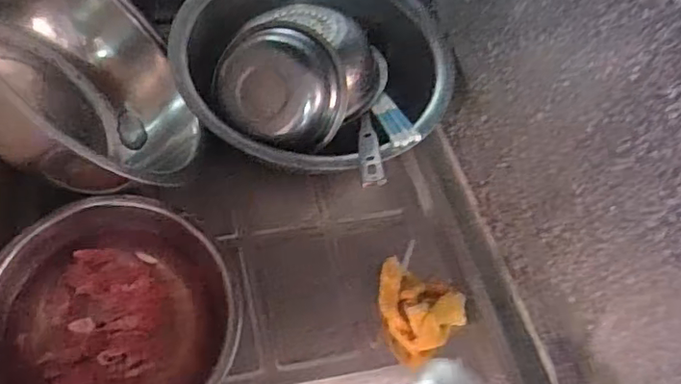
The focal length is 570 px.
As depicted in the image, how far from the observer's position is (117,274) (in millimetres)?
583

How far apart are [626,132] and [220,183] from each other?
1.383ft

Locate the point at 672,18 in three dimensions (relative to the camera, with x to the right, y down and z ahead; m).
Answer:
(0.230, -0.124, 0.436)

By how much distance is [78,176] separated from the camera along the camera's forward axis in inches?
22.43

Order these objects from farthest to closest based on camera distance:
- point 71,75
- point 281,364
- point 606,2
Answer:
point 71,75 → point 281,364 → point 606,2

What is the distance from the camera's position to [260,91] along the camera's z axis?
62.3 cm

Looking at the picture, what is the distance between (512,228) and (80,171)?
47.5cm

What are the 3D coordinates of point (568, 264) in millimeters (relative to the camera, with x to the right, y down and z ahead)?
(212, 67, 590)

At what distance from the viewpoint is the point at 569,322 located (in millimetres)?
601

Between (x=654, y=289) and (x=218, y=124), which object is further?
(x=218, y=124)

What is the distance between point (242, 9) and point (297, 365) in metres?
0.539

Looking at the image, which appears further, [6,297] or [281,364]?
[281,364]

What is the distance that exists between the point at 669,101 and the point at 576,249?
0.570 ft

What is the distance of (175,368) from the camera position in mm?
552

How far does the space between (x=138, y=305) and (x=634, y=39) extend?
0.498 meters

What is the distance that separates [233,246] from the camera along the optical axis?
0.640 metres

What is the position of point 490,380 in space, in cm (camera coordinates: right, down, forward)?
(14.8, 19.2, 63.2)

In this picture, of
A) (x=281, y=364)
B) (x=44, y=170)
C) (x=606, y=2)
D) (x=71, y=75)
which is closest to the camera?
(x=606, y=2)

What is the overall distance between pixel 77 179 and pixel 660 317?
537 mm

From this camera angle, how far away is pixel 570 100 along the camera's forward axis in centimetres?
54.6

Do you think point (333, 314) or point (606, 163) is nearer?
point (606, 163)

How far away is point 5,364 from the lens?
504mm

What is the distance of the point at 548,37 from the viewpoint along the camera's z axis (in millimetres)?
560
